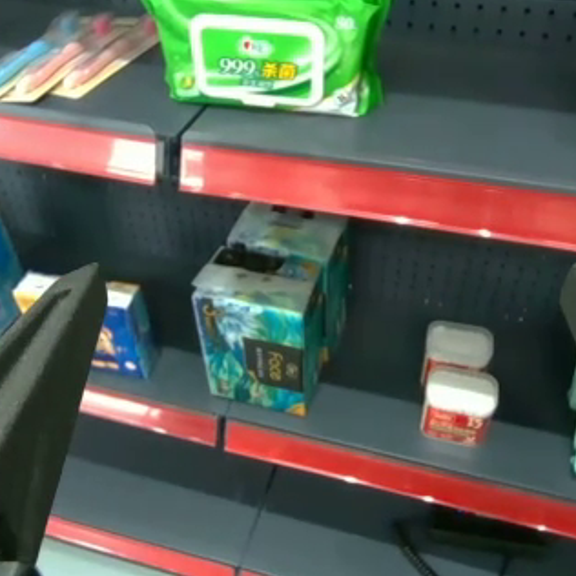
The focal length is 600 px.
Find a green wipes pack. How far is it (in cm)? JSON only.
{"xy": [267, 35], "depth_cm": 49.1}
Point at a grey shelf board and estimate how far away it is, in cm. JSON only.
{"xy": [137, 473], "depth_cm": 107.9}
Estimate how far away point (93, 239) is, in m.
0.993
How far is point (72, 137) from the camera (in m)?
0.529
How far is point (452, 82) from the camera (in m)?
0.589
